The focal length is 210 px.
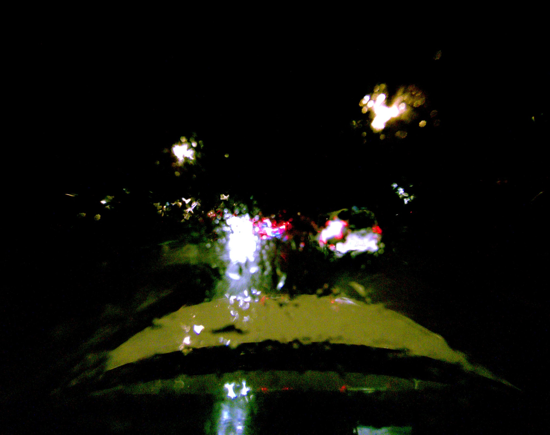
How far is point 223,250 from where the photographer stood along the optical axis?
463 inches

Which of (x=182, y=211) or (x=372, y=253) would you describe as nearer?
(x=372, y=253)

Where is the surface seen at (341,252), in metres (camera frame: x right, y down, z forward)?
(1.91, 1.09, 6.32)

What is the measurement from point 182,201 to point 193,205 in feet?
5.05

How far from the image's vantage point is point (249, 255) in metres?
9.97

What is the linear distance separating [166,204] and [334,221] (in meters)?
17.0

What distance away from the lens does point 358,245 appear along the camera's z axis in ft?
20.8

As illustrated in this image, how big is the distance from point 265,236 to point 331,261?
6.71 meters

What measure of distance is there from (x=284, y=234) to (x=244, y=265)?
5467 mm

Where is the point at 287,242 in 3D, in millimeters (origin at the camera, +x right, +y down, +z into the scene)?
(528, 1576, 12645)

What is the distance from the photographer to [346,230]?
6317 mm

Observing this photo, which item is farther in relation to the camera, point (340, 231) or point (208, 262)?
point (208, 262)

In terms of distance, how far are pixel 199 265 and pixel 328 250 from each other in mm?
4134

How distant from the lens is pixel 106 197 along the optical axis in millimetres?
12656

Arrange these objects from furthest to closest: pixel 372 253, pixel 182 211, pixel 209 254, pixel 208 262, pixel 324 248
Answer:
pixel 182 211, pixel 209 254, pixel 208 262, pixel 324 248, pixel 372 253

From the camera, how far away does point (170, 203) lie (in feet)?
63.3

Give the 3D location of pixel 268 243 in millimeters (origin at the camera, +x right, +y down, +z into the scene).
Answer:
(-614, 1627, 12499)

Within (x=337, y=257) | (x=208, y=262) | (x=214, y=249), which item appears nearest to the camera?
(x=337, y=257)

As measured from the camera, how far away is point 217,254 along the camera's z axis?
1060 centimetres

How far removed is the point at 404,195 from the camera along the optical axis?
61830 mm

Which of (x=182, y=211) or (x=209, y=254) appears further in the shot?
(x=182, y=211)

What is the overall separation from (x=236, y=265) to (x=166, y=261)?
3.53 m

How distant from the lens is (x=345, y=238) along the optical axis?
6.33 metres
